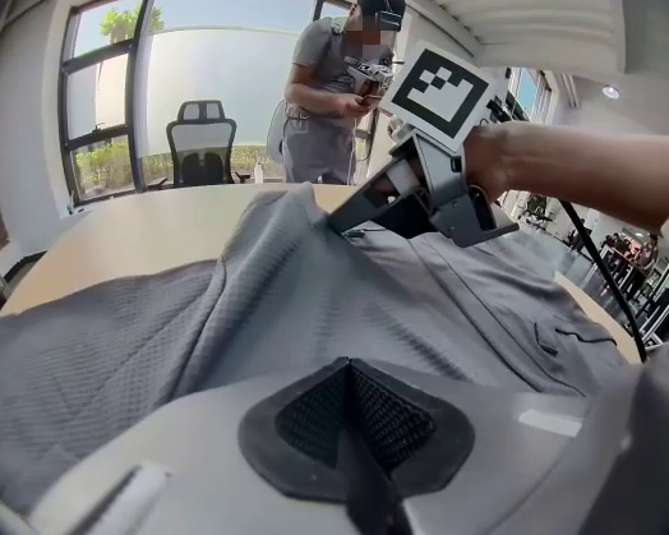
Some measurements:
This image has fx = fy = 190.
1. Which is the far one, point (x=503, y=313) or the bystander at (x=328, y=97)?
bystander at (x=328, y=97)
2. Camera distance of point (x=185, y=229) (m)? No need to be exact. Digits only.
0.23
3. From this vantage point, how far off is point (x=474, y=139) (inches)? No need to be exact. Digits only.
4
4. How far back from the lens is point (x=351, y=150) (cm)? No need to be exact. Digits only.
94
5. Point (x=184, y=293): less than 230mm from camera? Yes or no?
Yes
